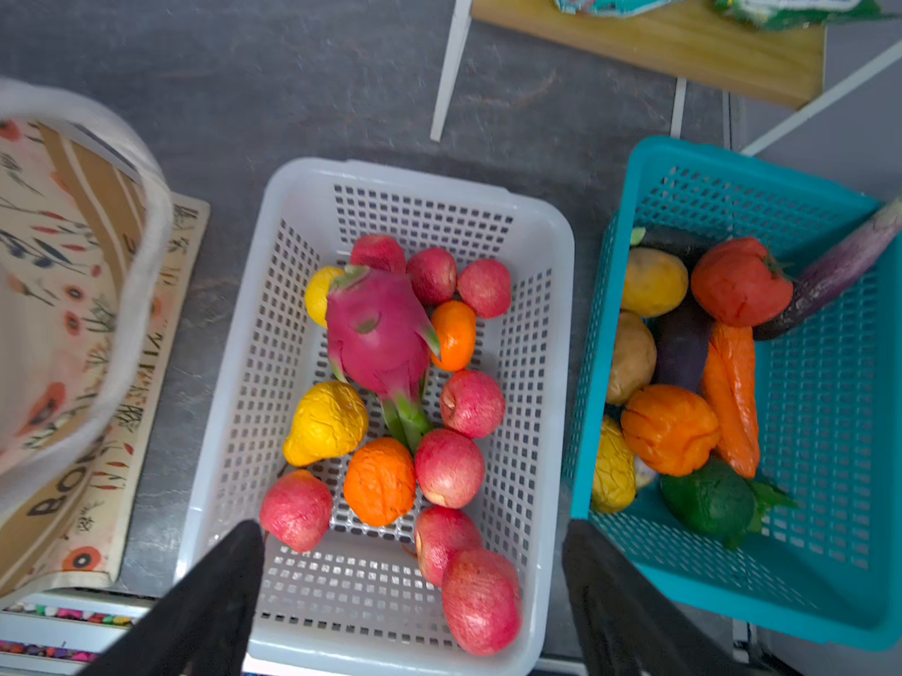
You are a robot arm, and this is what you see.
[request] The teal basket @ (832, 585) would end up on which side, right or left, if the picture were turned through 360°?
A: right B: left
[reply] A
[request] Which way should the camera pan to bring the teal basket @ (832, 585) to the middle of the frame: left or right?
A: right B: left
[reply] A
